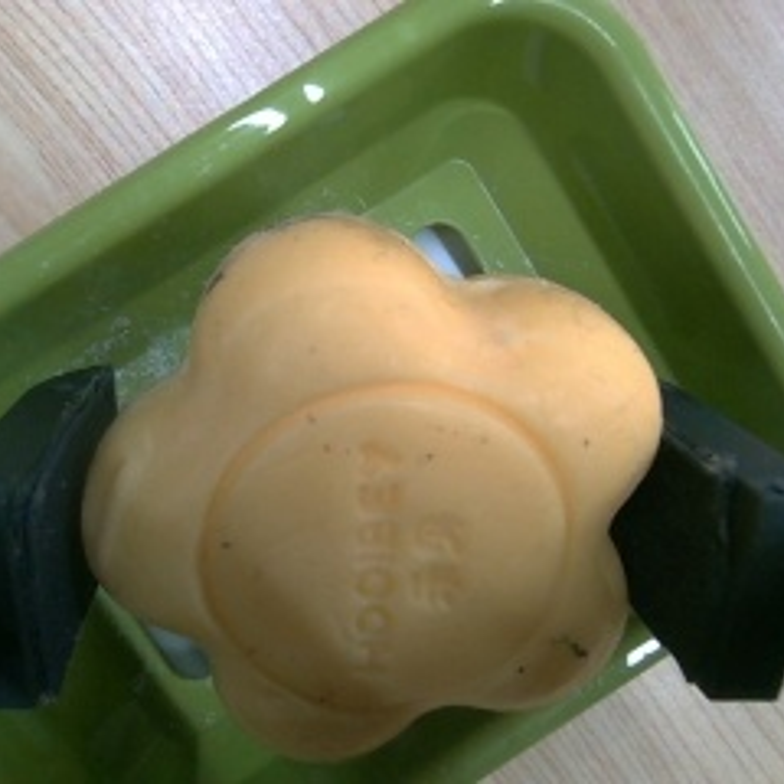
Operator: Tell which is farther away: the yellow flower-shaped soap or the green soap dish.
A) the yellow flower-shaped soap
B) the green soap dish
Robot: B)
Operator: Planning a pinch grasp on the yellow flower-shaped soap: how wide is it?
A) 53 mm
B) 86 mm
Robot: A)
